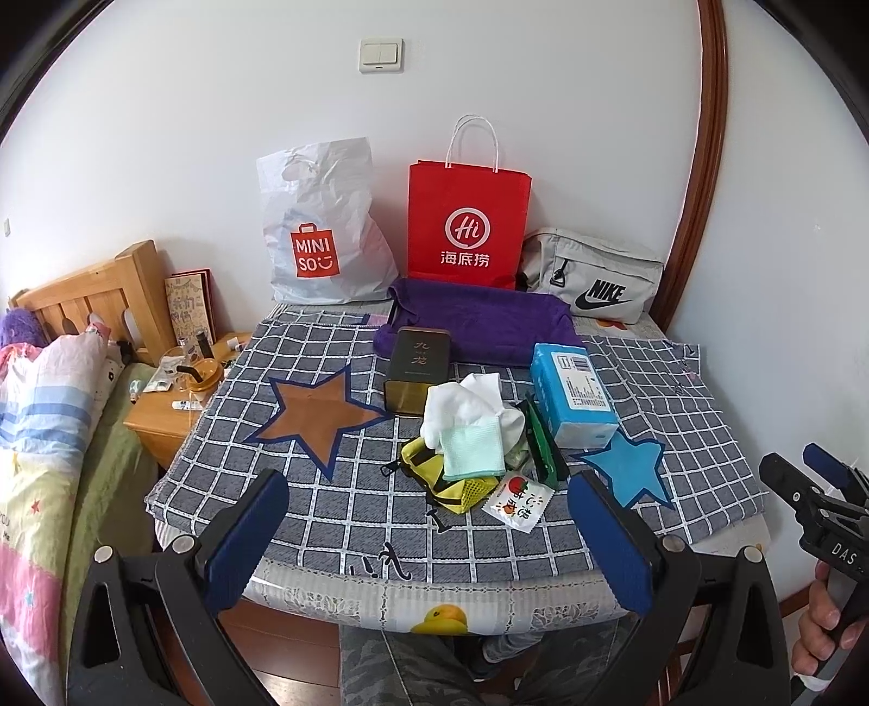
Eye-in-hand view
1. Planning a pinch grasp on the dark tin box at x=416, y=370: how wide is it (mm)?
about 77 millimeters
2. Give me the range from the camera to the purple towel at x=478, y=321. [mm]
about 621 millimeters
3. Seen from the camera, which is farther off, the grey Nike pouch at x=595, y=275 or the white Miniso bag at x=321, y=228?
the grey Nike pouch
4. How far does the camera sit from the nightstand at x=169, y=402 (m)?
about 0.623 meters
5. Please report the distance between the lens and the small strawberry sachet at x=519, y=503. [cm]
about 34.4 centimeters
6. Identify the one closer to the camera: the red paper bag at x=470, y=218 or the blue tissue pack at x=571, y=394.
the blue tissue pack
